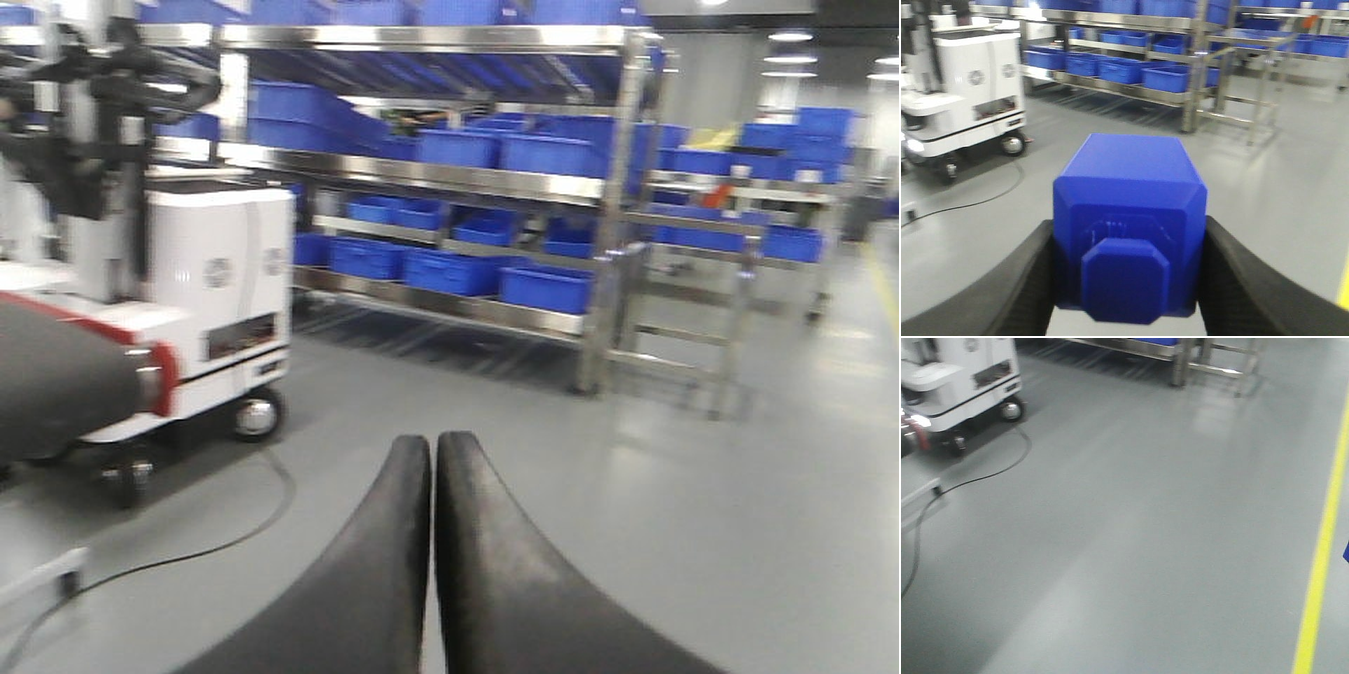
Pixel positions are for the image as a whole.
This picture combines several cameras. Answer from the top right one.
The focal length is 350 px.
Depth-wise, of the blue block located at [1128, 211] and the spot at [1251, 196], the nearer is the blue block located at [1128, 211].
The scene depth at the spot at [984, 229] is 1.77 m.
The 3D distance between the spot at [1001, 99] and the blue block located at [1128, 211] comes to 2.35 m.
The spot at [984, 229] and the spot at [1251, 196] are 1.50 m apart.
